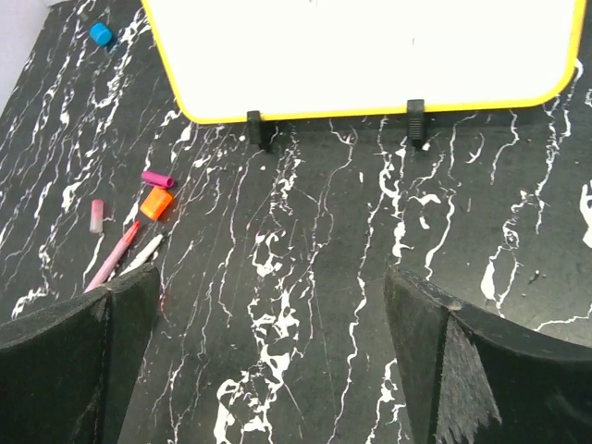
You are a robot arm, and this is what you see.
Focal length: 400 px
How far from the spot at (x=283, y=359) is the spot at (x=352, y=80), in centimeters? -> 24cm
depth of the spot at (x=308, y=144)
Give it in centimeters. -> 39cm
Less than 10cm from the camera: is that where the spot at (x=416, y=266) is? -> No
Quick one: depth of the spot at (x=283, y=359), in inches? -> 13in
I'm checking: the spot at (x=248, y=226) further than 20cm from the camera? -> Yes
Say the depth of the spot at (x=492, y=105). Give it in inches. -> 12in
